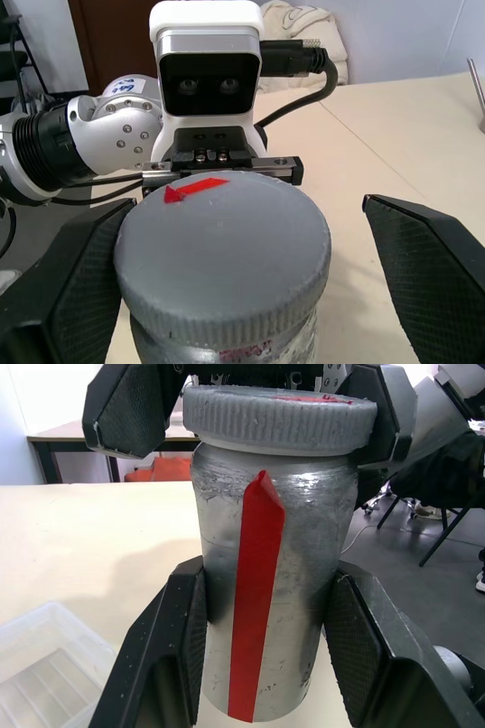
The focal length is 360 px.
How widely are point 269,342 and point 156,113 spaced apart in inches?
7.46

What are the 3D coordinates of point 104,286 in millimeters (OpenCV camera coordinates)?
(-28, 21, 71)

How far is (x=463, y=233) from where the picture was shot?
0.073 meters

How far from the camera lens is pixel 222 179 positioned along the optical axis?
3.81 inches

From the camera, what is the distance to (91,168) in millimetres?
247

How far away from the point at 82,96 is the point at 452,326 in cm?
24.5

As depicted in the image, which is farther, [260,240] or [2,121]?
[2,121]

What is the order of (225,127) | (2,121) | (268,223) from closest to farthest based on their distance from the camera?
(268,223)
(225,127)
(2,121)

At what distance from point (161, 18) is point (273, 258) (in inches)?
4.12

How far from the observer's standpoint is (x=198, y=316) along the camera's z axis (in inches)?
2.54

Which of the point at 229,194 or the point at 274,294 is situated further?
the point at 229,194

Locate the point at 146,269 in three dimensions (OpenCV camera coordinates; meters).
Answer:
(-0.020, 0.018, 0.073)

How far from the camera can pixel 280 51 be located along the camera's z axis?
17.8cm

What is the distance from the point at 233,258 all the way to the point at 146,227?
0.075ft

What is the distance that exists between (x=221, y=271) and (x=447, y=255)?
0.044 metres

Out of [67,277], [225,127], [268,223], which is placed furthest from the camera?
[225,127]

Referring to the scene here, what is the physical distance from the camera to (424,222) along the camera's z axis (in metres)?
0.077

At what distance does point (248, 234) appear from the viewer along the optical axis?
80mm

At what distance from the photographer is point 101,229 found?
7.2 centimetres

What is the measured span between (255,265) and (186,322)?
1.8cm

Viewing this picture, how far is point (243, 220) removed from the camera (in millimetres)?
84

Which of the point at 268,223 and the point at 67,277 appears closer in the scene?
the point at 67,277

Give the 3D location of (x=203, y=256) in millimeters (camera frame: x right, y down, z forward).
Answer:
(-8, 16, 75)
